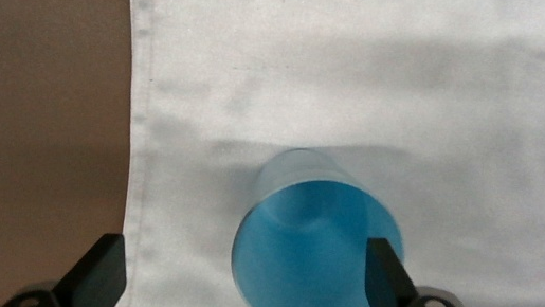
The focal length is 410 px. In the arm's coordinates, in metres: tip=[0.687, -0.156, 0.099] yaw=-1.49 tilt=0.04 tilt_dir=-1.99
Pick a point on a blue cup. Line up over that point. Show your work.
Blue cup: at (279, 282)
Going straight down, the gripper lands at: (250, 184)
Error right in the image ≈ 0.015 m
Error up in the image ≈ -0.037 m
Image right, in the arm's axes = (cos(yaw), sin(yaw)) = (cos(-1.49), sin(-1.49)) = (0.081, -0.997)
Image up, in the arm's axes = (-sin(yaw), cos(yaw)) = (0.997, 0.081)
Move = error right * image right + error up * image up = 0.015 * (0.081, -0.997) + (-0.037) * (0.997, 0.081) = (-0.036, -0.018) m
New position = tip + move = (0.687, -0.156) + (-0.036, -0.018) = (0.651, -0.174) m
Length of the move = sqrt((-0.036)^2 + (-0.018)^2) = 0.040 m
Lined up before moving (within 0.02 m)? 0.040 >= 0.02, so no
